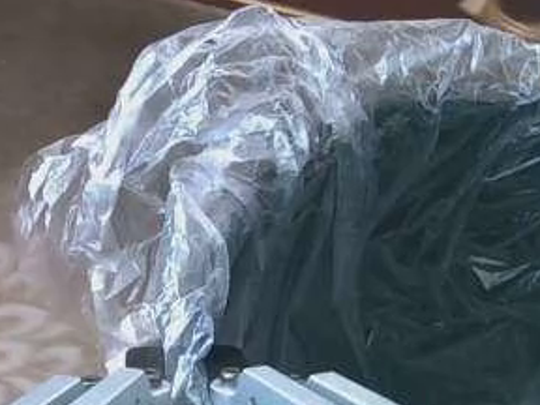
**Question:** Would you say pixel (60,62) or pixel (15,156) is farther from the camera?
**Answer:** Pixel (60,62)

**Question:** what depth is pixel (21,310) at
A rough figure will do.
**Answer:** 674mm

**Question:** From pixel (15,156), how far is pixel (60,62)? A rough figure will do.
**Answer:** 230mm

